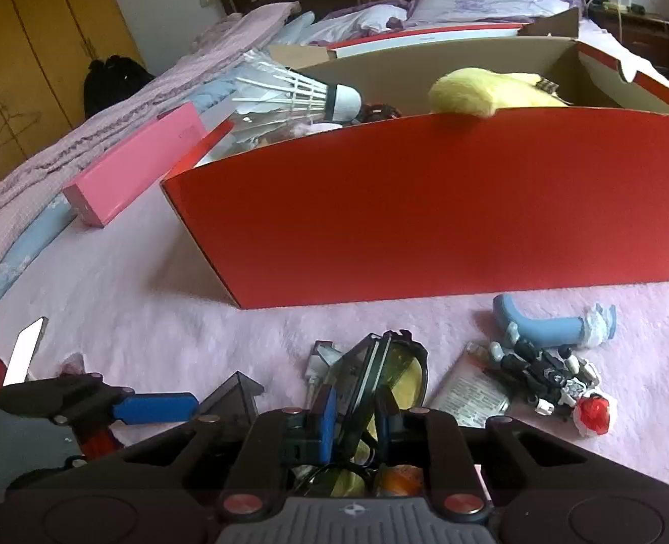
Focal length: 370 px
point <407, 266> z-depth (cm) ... 22.5
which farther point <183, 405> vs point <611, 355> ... point <183, 405>
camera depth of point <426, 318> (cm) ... 22.6
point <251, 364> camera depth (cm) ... 24.4
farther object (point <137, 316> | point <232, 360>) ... point <137, 316>
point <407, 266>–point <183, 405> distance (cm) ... 16.5
